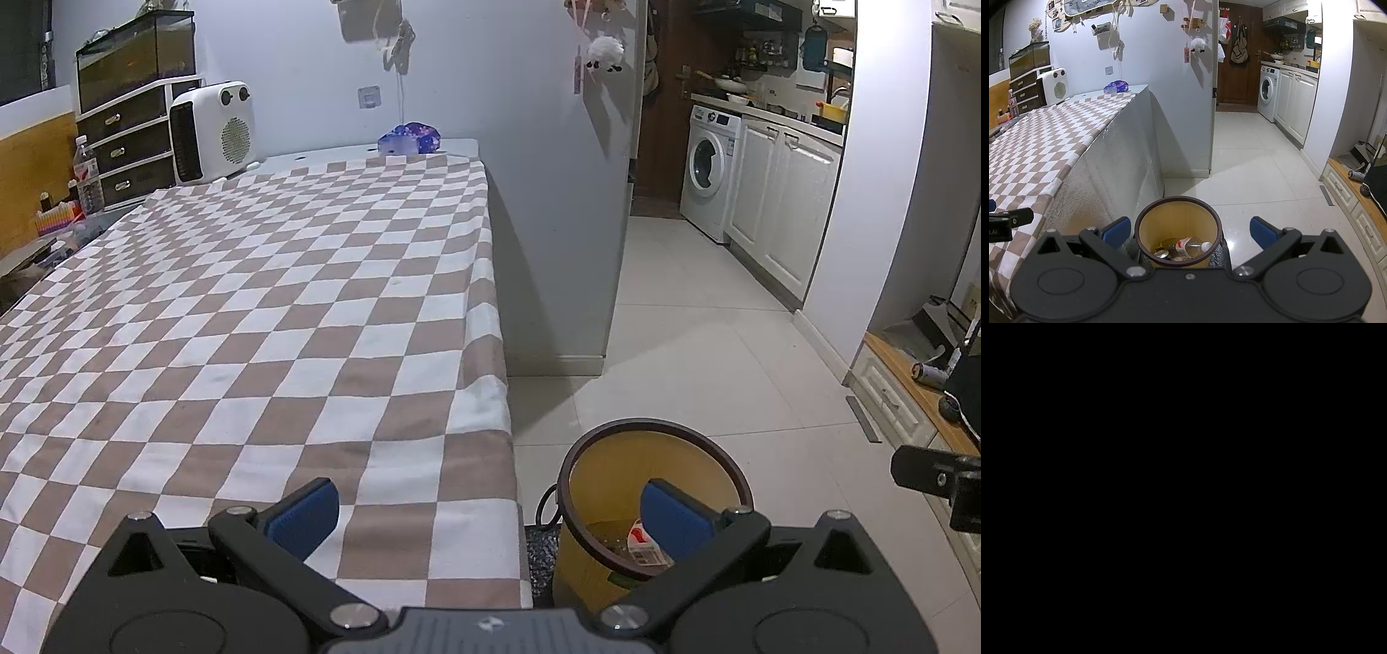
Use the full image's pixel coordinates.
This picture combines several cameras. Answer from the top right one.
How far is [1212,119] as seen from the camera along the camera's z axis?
122.1cm

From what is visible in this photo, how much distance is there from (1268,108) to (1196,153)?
5.864 ft

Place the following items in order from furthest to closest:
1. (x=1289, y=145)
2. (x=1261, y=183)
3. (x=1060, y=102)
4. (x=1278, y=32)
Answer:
(x=1278, y=32) > (x=1289, y=145) > (x=1261, y=183) > (x=1060, y=102)

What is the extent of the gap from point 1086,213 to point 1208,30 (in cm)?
111.2

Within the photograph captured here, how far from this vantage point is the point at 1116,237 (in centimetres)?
10.8

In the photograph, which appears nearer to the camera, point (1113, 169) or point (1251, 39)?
point (1113, 169)

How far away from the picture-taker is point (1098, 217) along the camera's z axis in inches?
16.37

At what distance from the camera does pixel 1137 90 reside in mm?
891

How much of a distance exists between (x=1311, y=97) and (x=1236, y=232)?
4.957 feet

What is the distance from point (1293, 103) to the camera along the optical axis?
1.838 meters

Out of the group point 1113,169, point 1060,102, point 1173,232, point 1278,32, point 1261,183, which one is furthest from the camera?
point 1278,32

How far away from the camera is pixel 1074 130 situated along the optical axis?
47.3 cm

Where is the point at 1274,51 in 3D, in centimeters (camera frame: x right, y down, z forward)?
(146.1, -211.4, 251.1)

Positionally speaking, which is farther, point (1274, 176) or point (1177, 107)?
point (1274, 176)

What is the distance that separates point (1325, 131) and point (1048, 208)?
1.825 m

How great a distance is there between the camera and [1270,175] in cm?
150.4

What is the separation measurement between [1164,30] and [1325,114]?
4.765ft

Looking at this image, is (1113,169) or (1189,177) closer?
(1113,169)

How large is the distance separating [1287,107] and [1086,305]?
246.1cm

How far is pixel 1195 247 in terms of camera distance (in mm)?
533

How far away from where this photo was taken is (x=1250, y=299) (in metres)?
0.041

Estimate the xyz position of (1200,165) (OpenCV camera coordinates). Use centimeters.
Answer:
(6.9, -5.4, 144.7)

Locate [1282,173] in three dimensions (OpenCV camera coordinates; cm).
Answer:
(81.2, 1.4, 151.9)
